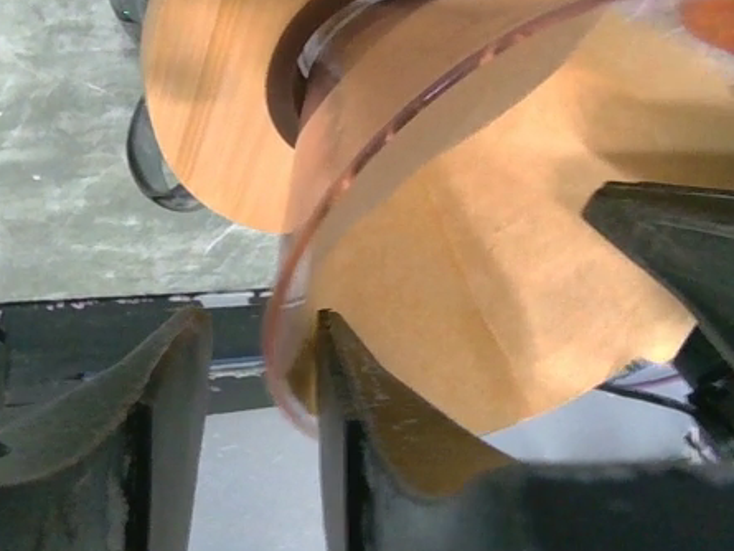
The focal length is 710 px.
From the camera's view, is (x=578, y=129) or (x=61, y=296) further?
(x=61, y=296)

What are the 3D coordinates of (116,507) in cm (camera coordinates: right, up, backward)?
(-2.4, -2.2, -6.6)

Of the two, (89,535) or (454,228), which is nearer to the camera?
(89,535)

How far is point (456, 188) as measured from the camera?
0.166 metres

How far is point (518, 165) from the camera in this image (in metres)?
0.157

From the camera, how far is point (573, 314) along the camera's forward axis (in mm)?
169

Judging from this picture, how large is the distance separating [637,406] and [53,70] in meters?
0.625

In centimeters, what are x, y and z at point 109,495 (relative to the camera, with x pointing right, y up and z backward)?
(-2.3, -2.0, -6.4)

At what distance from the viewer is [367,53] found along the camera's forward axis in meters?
0.141

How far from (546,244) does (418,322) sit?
1.35 inches

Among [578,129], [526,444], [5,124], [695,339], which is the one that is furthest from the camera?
[526,444]

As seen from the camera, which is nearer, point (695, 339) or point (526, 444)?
point (695, 339)

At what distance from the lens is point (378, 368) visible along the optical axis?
0.110m

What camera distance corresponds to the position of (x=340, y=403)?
0.096 meters

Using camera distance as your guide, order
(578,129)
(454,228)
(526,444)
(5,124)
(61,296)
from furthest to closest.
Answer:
1. (526,444)
2. (61,296)
3. (5,124)
4. (454,228)
5. (578,129)

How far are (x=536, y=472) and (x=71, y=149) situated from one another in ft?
0.969

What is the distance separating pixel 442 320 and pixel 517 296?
0.019m

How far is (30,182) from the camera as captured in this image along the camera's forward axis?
0.295 metres

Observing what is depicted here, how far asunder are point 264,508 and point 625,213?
542mm

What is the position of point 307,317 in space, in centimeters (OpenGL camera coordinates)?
(-1.1, -0.8, -13.0)

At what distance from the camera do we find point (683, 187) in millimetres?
144

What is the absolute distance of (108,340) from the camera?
1.271ft

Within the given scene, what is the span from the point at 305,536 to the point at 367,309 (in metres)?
0.614
